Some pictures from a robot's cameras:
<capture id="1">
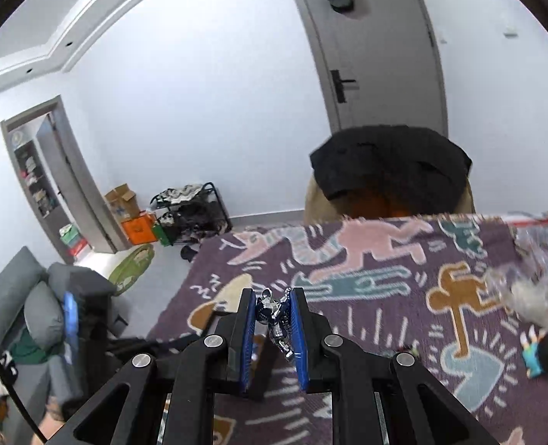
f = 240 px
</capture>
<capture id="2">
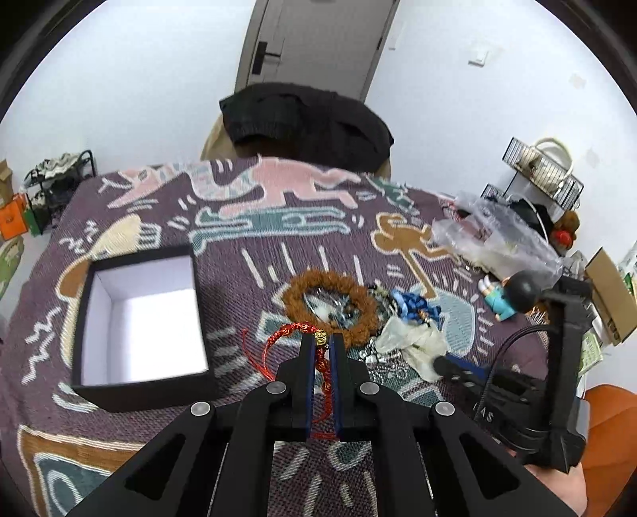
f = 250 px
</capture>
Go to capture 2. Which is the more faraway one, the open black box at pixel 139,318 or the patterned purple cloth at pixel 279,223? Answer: the patterned purple cloth
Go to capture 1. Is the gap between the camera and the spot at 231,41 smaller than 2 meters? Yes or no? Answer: yes
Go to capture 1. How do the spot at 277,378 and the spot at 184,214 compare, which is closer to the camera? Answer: the spot at 277,378
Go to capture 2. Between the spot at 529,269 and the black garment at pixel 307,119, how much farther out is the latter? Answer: 0.23 meters
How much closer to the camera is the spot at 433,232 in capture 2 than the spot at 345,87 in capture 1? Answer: 0.97 meters
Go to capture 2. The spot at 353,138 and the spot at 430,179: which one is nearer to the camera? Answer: the spot at 353,138
